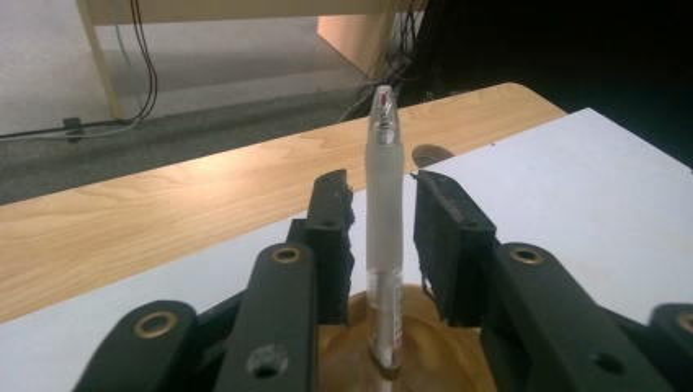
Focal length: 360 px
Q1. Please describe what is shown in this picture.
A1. A translucent pen stands upright between the dark jaws of a gripper, with its lower end in a round brown object, above a wooden table partly covered by a white sheet.

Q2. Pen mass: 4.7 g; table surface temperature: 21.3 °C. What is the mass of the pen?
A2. 4.7 g

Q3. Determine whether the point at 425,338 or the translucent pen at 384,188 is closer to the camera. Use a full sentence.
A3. When the point at 425,338 and the translucent pen at 384,188 are compared by distance to the camera, the closer is the translucent pen.

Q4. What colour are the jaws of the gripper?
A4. Dark grey or black

